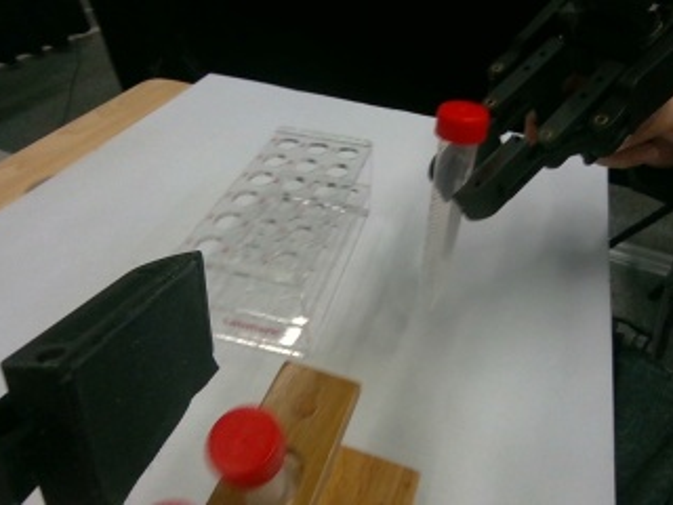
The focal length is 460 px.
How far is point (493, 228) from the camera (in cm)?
40.0
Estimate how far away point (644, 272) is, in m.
1.31
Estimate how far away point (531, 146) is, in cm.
20.0
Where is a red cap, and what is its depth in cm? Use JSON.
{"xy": [245, 445], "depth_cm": 12.4}
